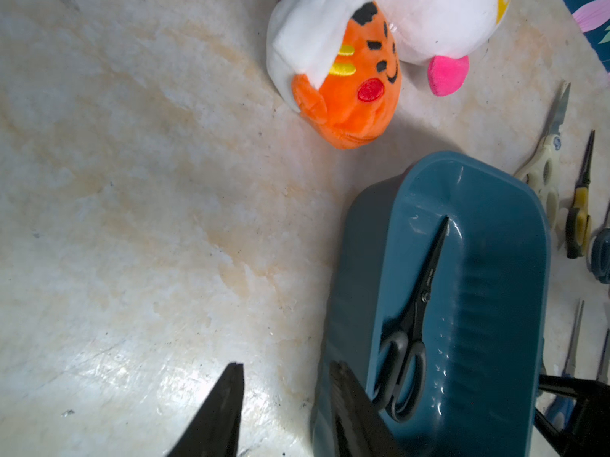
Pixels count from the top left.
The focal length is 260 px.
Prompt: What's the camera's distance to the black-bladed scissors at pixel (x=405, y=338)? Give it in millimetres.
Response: I'd estimate 214 millimeters.

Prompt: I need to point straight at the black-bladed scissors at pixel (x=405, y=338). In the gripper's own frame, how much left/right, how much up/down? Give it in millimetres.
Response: In gripper coordinates, pointing the fingers straight at the black-bladed scissors at pixel (x=405, y=338) calls for a shift of 97 millimeters to the right and 85 millimeters down.

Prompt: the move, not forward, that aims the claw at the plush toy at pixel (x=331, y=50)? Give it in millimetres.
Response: The move is 21 millimeters to the right and 106 millimeters up.

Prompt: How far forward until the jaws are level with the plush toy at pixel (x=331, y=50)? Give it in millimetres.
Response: About 94 millimeters, forward only.

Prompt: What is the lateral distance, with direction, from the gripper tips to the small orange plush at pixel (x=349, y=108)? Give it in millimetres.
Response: Approximately 34 millimeters to the right.

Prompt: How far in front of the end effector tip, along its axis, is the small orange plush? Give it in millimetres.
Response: 97 millimeters or so.

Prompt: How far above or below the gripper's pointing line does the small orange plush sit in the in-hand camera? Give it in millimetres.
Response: Around 80 millimeters up, I think.

